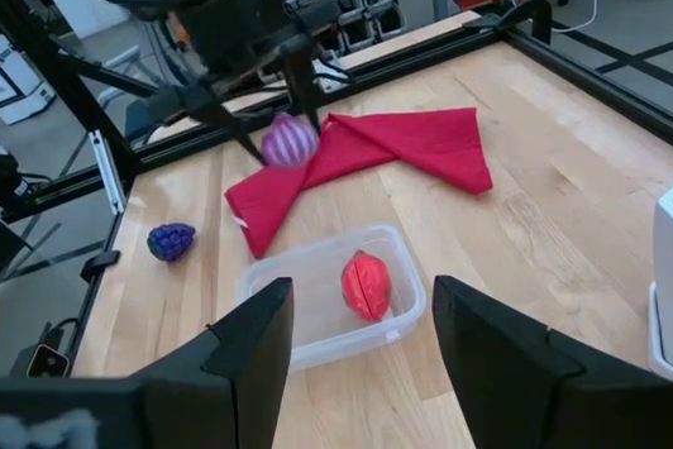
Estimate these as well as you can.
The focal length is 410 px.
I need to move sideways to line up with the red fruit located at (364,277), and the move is three centimetres right.
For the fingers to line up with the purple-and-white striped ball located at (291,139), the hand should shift four centimetres left.
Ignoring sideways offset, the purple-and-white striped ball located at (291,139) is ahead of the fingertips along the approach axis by twenty-six centimetres.
